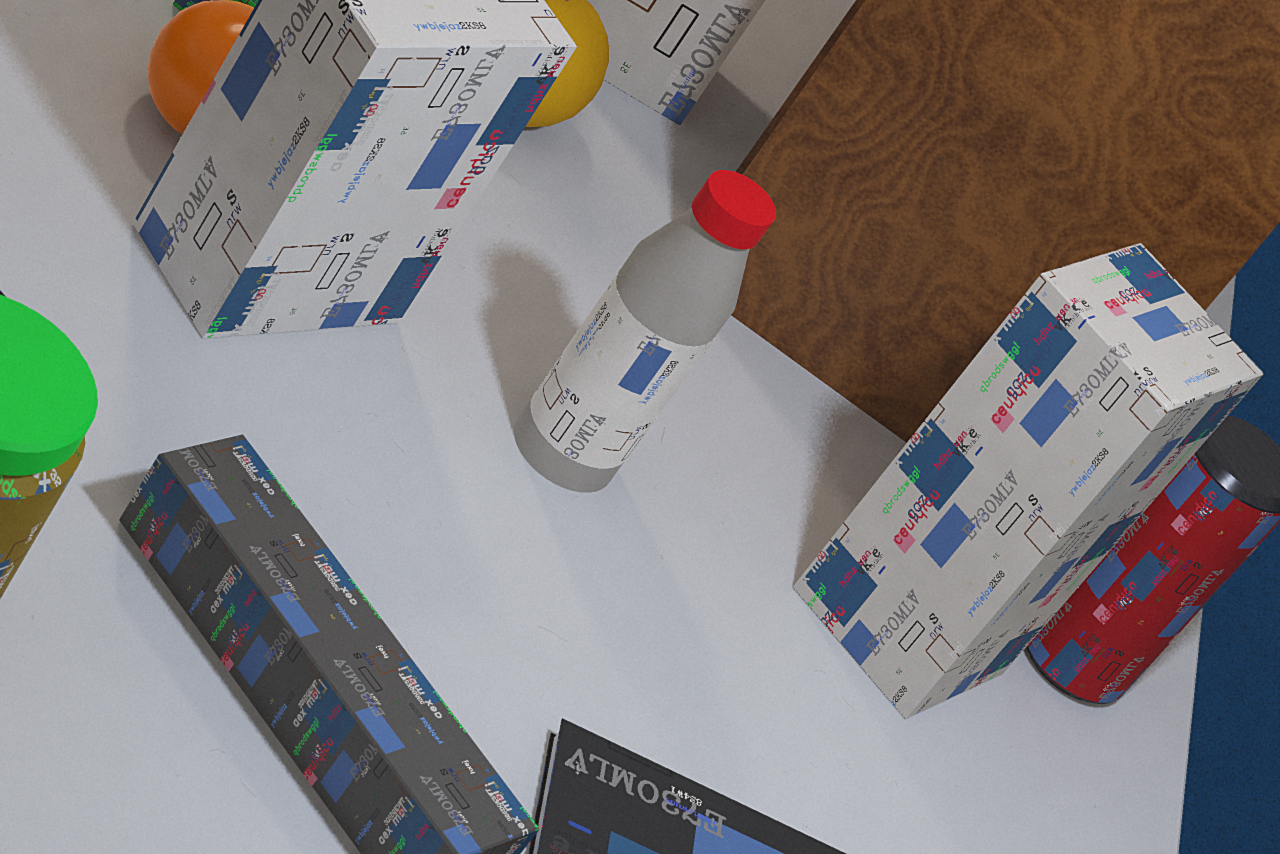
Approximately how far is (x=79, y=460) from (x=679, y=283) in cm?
29.5

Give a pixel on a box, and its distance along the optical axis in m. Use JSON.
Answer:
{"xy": [1025, 476], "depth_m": 1.325}

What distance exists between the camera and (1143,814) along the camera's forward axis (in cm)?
142.3

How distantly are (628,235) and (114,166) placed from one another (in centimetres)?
25.6

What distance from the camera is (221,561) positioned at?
1.204 metres

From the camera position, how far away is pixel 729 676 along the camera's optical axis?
53.15 inches

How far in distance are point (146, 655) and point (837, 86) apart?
426 mm

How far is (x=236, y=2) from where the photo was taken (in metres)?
1.405

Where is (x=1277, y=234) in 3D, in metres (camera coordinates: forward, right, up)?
(3.630, 0.676, 0.204)

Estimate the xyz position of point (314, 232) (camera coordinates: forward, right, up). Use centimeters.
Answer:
(131.4, -12.5, 7.5)

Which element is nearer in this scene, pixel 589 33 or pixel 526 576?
pixel 526 576

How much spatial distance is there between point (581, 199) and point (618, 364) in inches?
8.08

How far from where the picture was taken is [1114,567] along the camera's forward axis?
141.7cm

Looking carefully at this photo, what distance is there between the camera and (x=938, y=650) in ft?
4.490

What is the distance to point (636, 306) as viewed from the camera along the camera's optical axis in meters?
1.327

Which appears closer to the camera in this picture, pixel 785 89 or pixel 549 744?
pixel 549 744

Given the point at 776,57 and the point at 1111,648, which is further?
the point at 776,57

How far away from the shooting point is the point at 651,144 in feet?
5.217
